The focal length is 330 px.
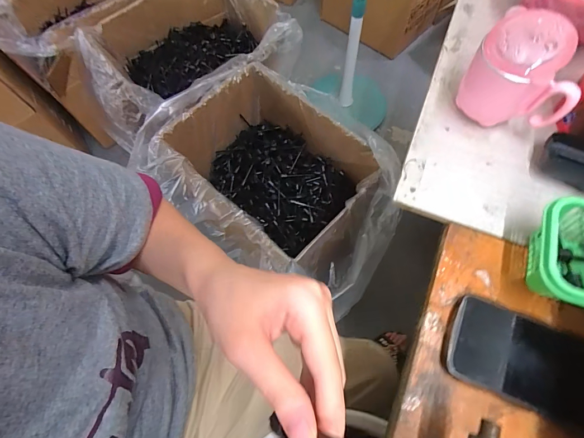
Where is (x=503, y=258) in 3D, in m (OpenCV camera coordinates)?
(0.217, 0.040, 0.334)

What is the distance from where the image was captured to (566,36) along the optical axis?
31.4cm

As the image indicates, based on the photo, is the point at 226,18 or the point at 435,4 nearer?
the point at 226,18

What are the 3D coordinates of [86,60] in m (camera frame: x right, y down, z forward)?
(-0.578, -0.447, 0.918)

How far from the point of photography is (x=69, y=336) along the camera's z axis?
0.697ft

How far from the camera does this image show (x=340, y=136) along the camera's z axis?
0.752 m

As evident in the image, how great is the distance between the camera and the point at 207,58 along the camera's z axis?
3.320ft

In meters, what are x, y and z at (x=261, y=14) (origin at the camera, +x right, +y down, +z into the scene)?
(-0.093, -0.620, 0.985)

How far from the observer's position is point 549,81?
327 millimetres

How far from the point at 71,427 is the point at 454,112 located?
479mm

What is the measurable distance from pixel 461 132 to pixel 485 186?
0.257 feet

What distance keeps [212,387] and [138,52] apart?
1.064 m

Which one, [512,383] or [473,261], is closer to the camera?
[512,383]

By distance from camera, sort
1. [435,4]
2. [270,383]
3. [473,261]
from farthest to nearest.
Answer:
[435,4]
[473,261]
[270,383]

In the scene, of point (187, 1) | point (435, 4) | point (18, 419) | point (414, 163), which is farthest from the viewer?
point (435, 4)

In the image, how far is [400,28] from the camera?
1.268 meters

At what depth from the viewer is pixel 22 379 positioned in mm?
185

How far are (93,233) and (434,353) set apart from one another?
1.006 feet

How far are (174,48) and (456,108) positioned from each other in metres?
0.934

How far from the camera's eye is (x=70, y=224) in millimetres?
201

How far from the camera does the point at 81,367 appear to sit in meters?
0.224

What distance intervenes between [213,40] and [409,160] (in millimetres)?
916

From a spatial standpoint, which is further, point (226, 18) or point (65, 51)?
point (226, 18)
